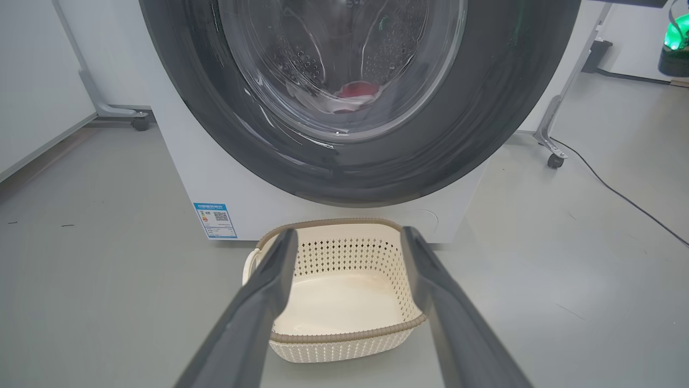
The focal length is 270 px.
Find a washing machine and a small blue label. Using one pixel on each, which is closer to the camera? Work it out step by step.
Washing machine: pixel (338, 105), depth ≈ 43.8 cm
Small blue label: pixel (213, 216), depth ≈ 54.8 cm
Comparison: 43.8 < 54.8
Closer: washing machine
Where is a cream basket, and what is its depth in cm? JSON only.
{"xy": [350, 316], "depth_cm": 51.8}
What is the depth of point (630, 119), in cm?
163.4
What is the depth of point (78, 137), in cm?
100.2
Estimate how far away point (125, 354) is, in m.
0.44
